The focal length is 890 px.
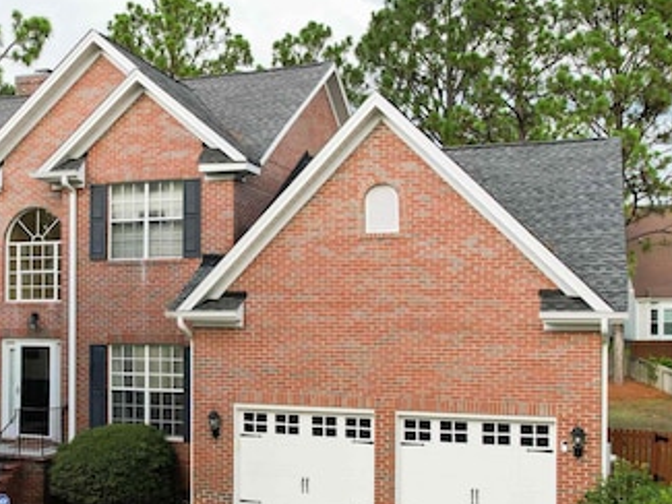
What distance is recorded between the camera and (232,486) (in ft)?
48.1

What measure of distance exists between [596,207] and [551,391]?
12.6ft

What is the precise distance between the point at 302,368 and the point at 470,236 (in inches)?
133

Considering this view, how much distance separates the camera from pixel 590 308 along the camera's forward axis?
1293 cm

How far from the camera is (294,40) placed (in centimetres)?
3872

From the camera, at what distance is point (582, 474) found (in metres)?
13.1

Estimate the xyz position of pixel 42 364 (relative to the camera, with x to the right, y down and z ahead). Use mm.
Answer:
(-6142, 2354, 18062)

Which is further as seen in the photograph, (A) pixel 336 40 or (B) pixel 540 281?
(A) pixel 336 40

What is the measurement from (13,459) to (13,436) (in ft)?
4.71

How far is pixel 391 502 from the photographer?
13.9 meters

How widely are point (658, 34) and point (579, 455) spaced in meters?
23.5

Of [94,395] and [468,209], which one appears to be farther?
[94,395]

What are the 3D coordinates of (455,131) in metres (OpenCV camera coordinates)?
(4.41, -4.50, 34.26)

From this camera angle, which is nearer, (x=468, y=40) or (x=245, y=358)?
(x=245, y=358)

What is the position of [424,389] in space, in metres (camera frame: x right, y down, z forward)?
(1.34, 2.11, 13.79)

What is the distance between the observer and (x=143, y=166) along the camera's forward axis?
17251 millimetres

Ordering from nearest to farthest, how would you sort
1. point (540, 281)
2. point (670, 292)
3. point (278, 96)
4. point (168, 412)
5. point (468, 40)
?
point (540, 281) → point (168, 412) → point (278, 96) → point (468, 40) → point (670, 292)

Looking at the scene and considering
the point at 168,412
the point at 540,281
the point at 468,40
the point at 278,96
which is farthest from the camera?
the point at 468,40

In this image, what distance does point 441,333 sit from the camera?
45.2 feet

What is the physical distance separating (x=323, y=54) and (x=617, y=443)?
24.6m

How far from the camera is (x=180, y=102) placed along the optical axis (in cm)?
1705

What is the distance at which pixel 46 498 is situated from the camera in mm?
16349

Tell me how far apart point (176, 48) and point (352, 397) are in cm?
2536
